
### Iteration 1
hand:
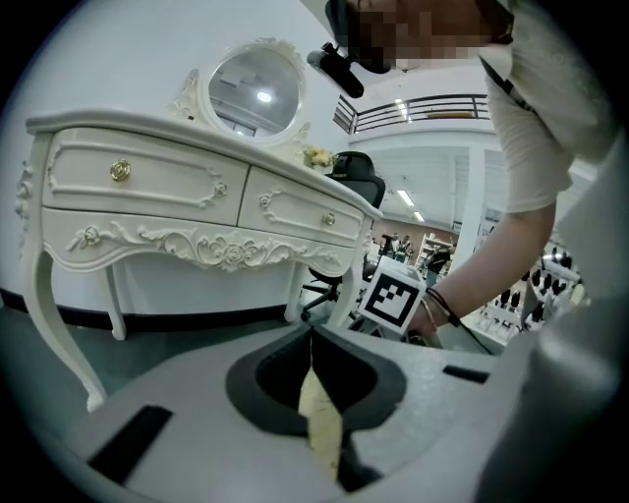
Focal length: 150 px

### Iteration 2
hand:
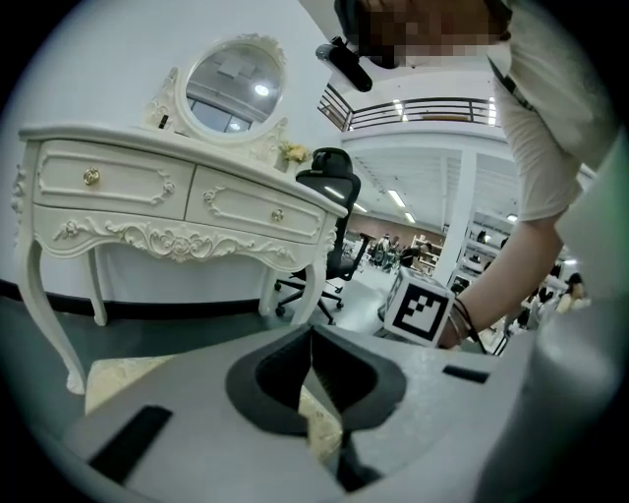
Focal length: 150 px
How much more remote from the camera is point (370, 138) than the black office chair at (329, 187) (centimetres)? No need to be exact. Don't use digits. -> one hundred fifty-three centimetres
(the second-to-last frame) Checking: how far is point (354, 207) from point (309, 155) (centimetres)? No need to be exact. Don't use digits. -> forty-eight centimetres
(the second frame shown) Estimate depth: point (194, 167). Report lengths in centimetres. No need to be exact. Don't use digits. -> twenty-two centimetres
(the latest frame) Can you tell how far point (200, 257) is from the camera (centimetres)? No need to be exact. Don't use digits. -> twenty-nine centimetres
